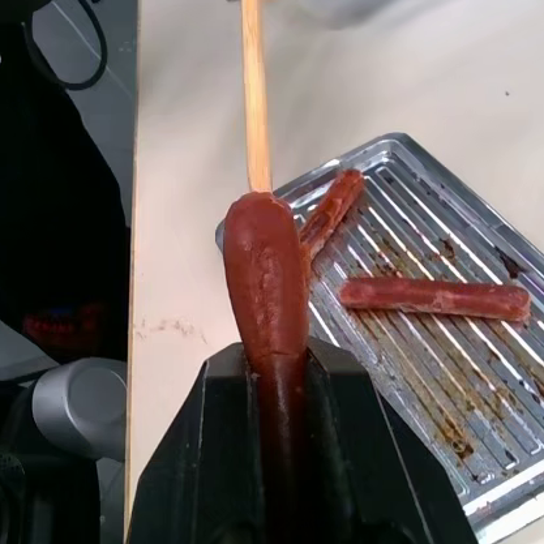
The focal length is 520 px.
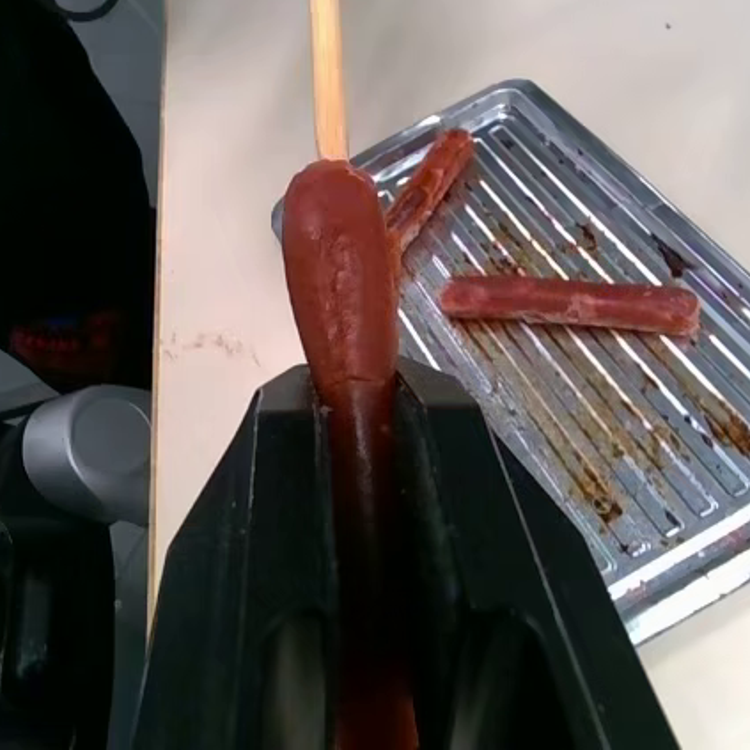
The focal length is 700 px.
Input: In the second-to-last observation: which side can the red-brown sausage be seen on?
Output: right
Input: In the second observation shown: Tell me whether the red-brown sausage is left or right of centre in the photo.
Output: right
